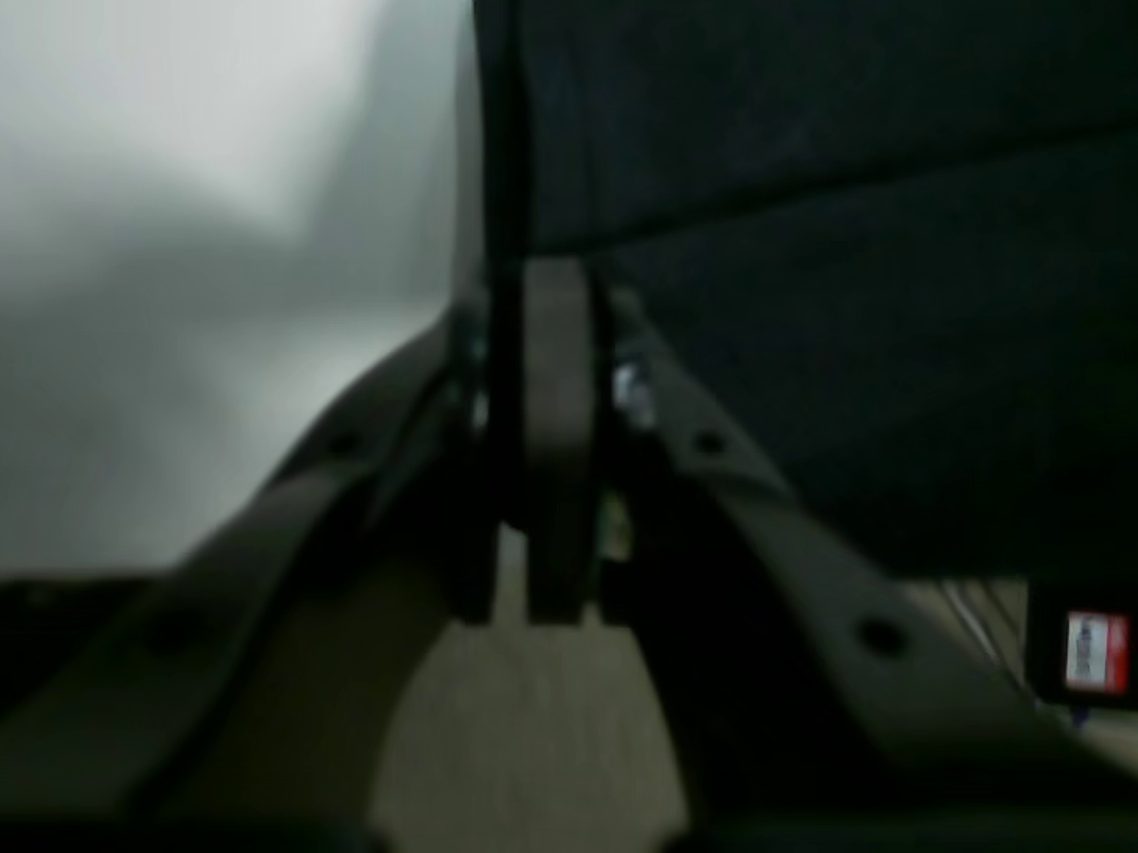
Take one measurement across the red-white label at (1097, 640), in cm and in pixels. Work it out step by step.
Actual size ≈ 7.9 cm
Endpoints: (1095, 690), (1099, 613)
Size in pixels = sqrt((1099 - 1095)^2 + (690 - 613)^2) = 77 px
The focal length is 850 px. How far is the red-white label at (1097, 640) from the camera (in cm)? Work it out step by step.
Distance = focal length * actual size / size in pixels = 850 * 7.9 / 77 = 87.2 cm
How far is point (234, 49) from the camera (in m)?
0.227
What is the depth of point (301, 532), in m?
0.072
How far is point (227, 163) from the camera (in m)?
0.233
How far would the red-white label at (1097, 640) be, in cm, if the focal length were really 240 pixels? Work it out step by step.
Distance = focal length * actual size / size in pixels = 240 * 7.9 / 77 = 24.6 cm
